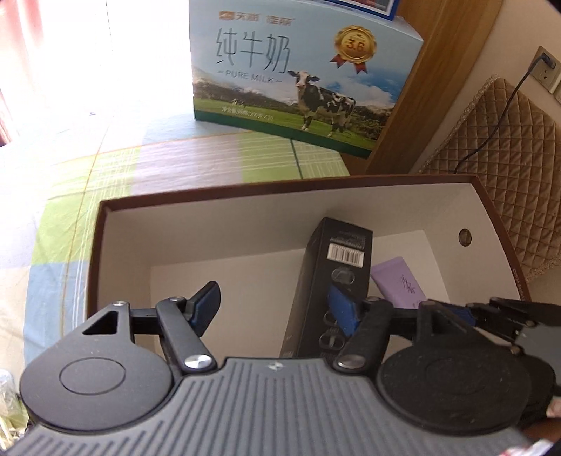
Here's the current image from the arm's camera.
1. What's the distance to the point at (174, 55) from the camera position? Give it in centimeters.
about 50.8 centimeters
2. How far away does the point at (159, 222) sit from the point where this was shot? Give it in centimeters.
about 18.3 centimeters
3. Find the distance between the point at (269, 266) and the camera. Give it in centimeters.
about 26.4 centimeters
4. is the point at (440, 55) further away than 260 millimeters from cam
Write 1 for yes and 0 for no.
1
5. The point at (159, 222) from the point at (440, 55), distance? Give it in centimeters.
about 61.1 centimeters
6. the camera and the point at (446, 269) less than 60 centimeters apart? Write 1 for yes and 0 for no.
1
